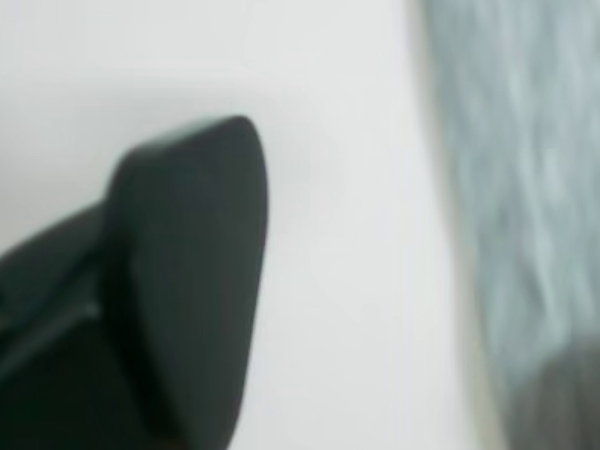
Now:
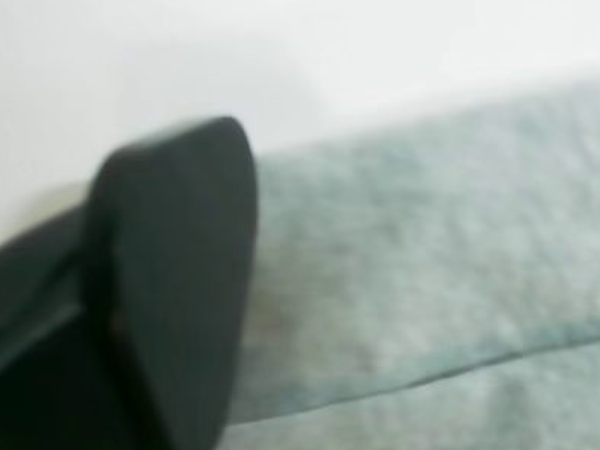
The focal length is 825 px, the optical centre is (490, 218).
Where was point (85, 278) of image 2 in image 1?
on the gripper
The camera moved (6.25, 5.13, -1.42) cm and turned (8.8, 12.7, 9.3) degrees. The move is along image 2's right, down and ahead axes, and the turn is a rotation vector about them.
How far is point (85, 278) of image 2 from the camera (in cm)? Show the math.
In image 1: it moves with the camera, so can't triangulate
Depth ≈ 7.8 cm
